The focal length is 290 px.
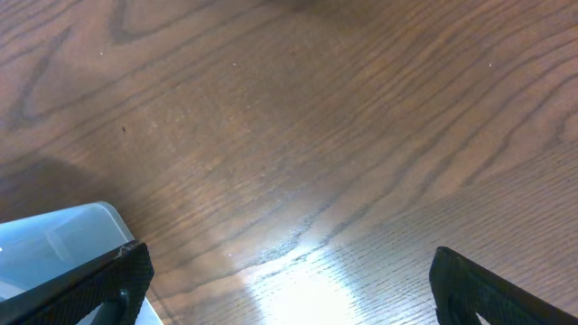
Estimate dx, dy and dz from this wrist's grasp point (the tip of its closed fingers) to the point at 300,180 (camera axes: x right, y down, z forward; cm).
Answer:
(1.2, -1.9, 16.0)

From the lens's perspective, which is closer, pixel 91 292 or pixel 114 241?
pixel 91 292

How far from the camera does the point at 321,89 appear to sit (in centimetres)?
24.3

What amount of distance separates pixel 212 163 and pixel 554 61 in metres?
0.284

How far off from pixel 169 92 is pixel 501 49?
27.3 centimetres

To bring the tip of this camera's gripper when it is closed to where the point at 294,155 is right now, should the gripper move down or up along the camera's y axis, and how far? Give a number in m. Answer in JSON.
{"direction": "up", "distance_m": 0.040}

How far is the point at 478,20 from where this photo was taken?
8.79 inches

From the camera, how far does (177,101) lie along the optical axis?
0.851ft

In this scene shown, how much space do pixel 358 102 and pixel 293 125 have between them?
5.6cm

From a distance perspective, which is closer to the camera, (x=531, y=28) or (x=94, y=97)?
(x=531, y=28)

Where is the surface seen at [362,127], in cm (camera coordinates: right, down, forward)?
(6.3, -2.8, 24.3)

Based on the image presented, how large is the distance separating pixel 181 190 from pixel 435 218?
0.735 feet

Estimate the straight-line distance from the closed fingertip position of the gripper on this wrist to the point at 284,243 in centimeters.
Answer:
17.4

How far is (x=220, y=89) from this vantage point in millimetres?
253

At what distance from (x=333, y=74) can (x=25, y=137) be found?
0.300 metres

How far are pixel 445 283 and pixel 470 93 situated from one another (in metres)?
0.197

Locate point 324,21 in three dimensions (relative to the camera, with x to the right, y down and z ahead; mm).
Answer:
(31, -113, 236)

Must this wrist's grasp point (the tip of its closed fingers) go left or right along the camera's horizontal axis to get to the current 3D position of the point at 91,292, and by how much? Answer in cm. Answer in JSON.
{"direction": "left", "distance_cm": 4.7}

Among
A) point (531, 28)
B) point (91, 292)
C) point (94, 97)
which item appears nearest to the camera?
point (91, 292)

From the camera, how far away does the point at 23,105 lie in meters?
0.278

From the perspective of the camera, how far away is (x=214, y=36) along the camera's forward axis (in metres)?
0.248

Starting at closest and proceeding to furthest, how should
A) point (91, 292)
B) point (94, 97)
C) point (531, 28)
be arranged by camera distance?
point (91, 292)
point (531, 28)
point (94, 97)

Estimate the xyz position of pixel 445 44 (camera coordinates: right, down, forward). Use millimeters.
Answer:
(125, -92, 228)

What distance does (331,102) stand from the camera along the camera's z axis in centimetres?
24.3

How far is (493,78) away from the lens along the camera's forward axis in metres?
0.227

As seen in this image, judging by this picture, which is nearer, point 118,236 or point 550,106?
point 550,106

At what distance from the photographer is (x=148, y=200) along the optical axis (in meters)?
0.275
